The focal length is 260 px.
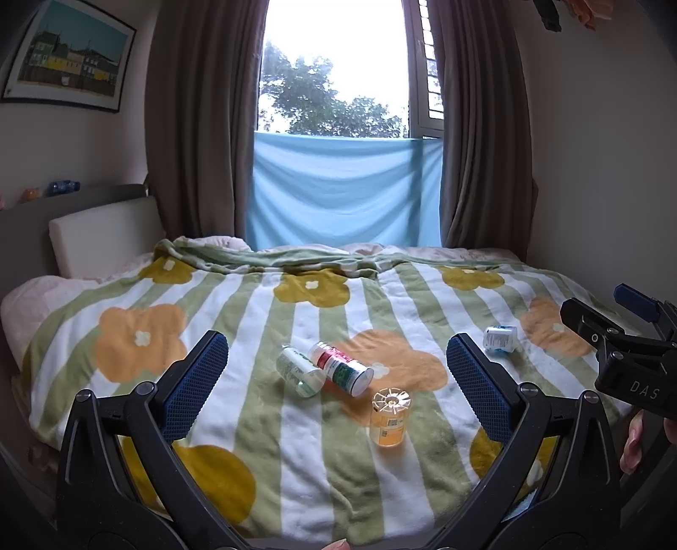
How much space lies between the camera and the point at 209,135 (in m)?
0.98

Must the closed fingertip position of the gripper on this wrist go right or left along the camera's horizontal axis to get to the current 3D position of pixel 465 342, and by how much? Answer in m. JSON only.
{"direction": "right", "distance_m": 0.055}

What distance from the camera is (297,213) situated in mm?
1353

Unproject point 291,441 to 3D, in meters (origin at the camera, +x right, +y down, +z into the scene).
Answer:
(-0.072, 0.273, 0.318)

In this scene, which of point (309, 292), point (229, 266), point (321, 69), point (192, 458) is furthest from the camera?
point (321, 69)

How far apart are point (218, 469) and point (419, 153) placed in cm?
151.3

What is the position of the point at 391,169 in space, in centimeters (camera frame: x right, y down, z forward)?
(27.9, -48.9, 132.8)

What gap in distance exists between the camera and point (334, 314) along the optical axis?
2.275 ft

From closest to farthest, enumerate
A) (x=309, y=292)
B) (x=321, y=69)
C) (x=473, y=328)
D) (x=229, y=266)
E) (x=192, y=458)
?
(x=192, y=458) → (x=473, y=328) → (x=309, y=292) → (x=229, y=266) → (x=321, y=69)

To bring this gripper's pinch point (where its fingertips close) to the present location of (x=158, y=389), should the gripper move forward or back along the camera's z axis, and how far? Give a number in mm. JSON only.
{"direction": "back", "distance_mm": 66}

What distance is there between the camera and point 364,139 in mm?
1274

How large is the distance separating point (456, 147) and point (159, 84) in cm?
158.0

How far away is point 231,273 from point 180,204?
56.9 cm

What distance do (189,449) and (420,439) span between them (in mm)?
349

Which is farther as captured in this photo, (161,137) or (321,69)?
(321,69)

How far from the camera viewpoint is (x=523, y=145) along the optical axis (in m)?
1.10

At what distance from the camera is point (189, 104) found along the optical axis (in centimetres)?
93.1

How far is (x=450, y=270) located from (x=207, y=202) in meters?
1.07

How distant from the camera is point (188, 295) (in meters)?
0.67

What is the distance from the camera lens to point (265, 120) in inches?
48.25

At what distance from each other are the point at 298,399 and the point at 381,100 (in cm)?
144.4

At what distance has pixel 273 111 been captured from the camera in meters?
1.21

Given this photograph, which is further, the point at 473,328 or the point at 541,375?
the point at 473,328

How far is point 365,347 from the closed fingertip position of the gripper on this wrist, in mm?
474

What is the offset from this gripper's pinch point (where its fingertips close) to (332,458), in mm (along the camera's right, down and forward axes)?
(-9, 250, 165)

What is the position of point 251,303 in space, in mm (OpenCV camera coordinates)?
(-250, 125, 706)

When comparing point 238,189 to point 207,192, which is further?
point 238,189
